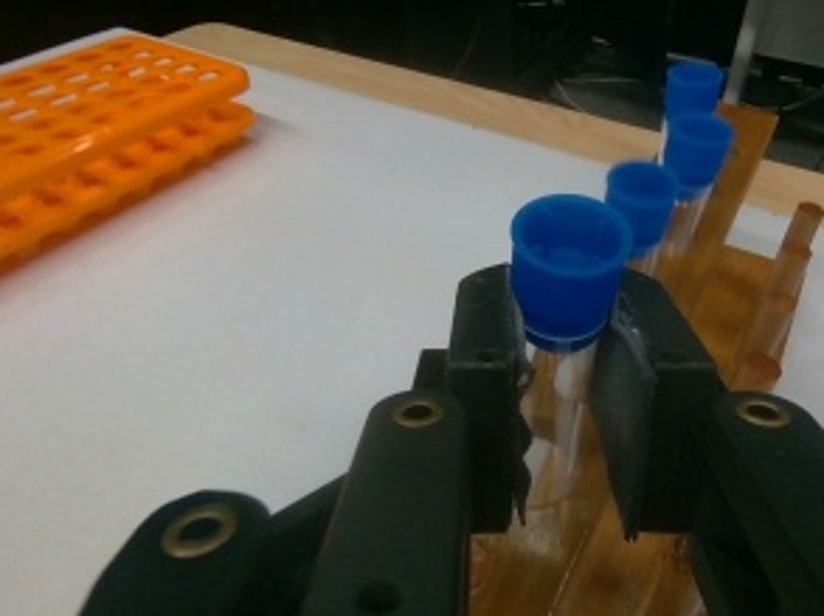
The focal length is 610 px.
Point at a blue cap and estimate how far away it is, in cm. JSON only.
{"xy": [572, 234], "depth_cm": 8.8}
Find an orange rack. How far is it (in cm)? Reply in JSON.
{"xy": [49, 142], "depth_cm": 31.0}
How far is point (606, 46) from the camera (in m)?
2.104
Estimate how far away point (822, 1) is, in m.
1.392
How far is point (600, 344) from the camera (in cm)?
9.3
